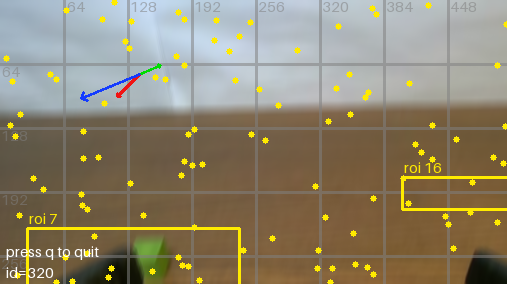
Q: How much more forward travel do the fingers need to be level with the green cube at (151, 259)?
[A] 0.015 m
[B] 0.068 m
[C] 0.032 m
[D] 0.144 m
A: [D] 0.144 m
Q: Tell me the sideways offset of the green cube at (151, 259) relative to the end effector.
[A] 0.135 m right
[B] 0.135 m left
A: [B] 0.135 m left
